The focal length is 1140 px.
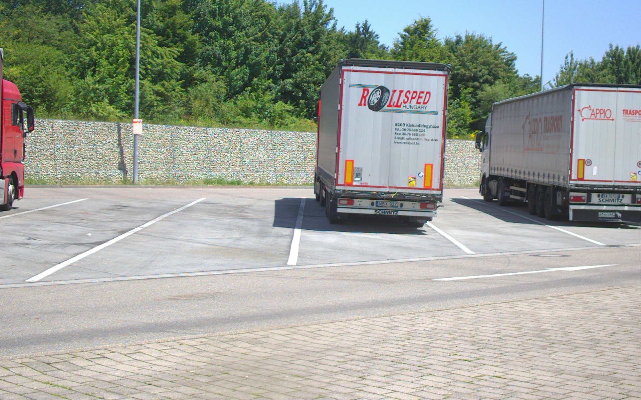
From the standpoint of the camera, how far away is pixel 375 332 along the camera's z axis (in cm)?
994

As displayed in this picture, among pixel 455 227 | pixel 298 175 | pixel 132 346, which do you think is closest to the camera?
pixel 132 346

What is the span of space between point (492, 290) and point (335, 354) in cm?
656

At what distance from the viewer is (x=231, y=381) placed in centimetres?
761

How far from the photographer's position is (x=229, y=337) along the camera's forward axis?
9249 mm

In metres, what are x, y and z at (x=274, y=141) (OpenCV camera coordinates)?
(-2.08, -2.59, 54.32)

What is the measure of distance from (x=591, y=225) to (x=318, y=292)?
19.6 m

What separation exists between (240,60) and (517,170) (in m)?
20.2

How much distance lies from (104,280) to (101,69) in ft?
121

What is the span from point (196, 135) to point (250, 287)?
36385 millimetres

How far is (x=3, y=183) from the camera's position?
28.0 m

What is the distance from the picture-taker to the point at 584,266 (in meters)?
19.3

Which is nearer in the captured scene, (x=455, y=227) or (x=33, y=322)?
(x=33, y=322)

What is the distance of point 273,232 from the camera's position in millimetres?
25341

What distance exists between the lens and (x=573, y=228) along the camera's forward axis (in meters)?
31.0

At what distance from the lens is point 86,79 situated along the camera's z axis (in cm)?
5040

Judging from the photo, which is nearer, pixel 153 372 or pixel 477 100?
pixel 153 372

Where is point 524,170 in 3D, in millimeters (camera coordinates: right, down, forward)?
(7239, -897, 40047)

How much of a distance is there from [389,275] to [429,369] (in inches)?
351

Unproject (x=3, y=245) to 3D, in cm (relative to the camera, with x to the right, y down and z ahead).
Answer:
(-553, 87, 2008)

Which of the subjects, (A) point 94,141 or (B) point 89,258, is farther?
(A) point 94,141

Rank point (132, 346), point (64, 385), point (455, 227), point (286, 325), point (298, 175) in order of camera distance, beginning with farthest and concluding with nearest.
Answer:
point (298, 175), point (455, 227), point (286, 325), point (132, 346), point (64, 385)

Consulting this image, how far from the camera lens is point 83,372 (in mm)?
7762
